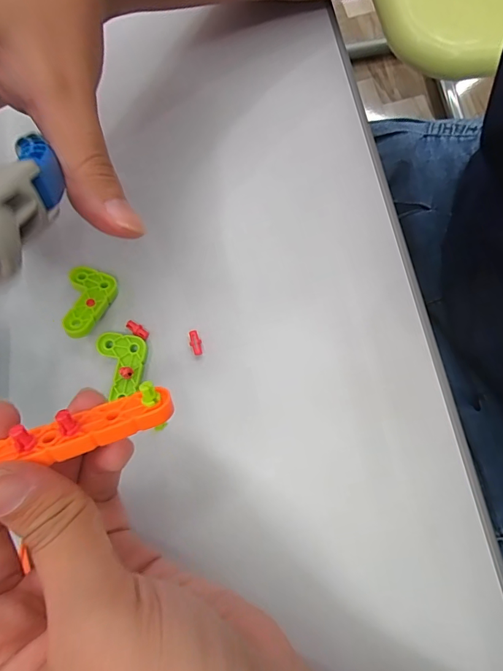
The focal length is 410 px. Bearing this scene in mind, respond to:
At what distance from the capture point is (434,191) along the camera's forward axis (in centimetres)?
38.1

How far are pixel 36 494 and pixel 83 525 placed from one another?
16 mm

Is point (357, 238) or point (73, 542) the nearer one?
point (73, 542)

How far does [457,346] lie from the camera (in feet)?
1.10

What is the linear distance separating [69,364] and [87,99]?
4.81 inches

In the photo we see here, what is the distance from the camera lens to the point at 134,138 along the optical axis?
242mm

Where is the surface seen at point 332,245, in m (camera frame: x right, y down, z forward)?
(0.044, -0.049, 0.226)

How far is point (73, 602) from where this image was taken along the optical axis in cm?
10.0

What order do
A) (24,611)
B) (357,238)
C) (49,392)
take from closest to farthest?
(24,611) → (49,392) → (357,238)

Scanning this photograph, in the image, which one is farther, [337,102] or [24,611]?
[337,102]

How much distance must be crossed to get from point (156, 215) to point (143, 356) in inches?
3.19

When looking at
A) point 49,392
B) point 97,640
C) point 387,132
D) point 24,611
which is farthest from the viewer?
point 387,132

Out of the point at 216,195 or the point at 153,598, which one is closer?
the point at 153,598

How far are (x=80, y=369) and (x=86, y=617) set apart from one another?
130 mm

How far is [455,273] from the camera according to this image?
32.7cm

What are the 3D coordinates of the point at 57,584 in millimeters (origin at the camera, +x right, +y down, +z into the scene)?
(-48, 62, 102)

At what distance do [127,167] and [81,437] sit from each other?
0.17 metres

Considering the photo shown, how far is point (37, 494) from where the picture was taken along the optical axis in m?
0.12

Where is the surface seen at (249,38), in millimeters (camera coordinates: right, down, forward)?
(-1, -183, 255)

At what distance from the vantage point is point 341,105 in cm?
24.3

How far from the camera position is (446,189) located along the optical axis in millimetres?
378

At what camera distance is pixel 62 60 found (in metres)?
0.14

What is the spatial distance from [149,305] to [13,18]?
0.404 feet
